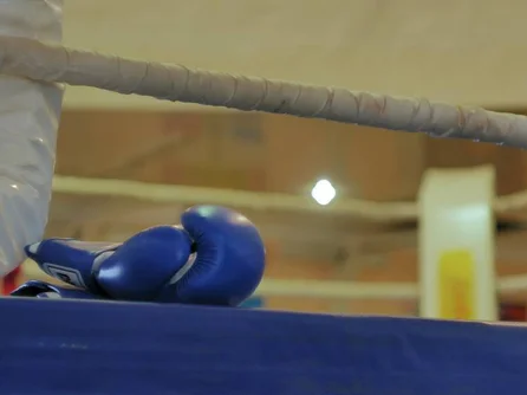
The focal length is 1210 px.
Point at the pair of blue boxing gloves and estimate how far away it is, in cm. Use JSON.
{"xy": [158, 263], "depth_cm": 145.4}
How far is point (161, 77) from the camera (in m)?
1.61
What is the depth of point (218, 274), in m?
1.45
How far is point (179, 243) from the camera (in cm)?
146.2
